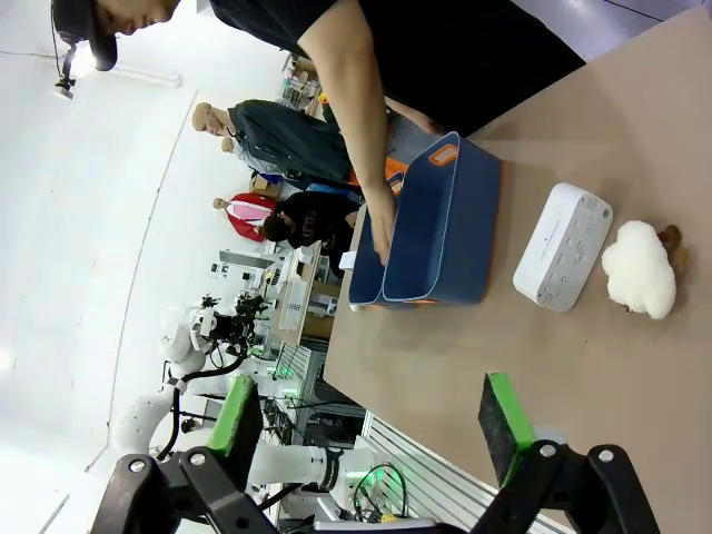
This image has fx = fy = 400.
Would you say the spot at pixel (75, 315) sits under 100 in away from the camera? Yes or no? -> No.
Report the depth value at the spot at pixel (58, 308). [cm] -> 410.3 cm, roughly.
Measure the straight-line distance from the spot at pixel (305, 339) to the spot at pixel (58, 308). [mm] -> I'd say 3823 mm.
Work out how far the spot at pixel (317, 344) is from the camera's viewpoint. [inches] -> About 94.0 in from the camera.
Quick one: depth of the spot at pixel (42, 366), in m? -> Depth: 3.930 m.
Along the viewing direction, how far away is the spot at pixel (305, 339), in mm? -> 2485 mm.
